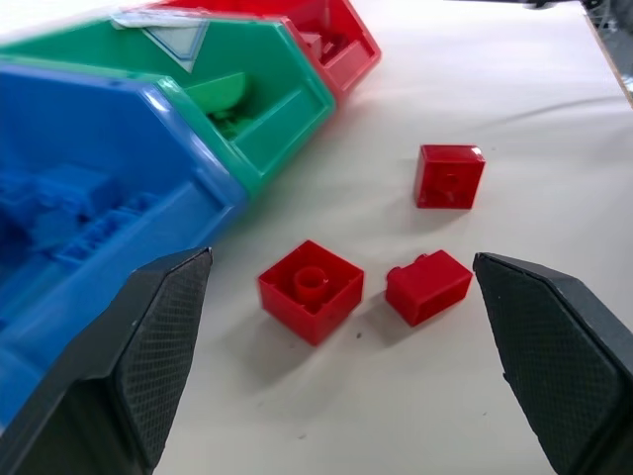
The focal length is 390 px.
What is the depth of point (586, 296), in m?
0.073
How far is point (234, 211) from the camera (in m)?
0.183
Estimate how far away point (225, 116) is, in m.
0.265
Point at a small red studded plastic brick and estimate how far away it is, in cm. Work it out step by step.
Pixel: (311, 291)
Edges: (281, 261), (346, 318)
Span in the image = sqrt((346 - 281)^2 + (318 - 261)^2) = 86 px
Physical span: about 3.6 cm
Distance from the camera = focal length * physical span / span in the image = 390 * 3.6 / 86 = 16.3 cm
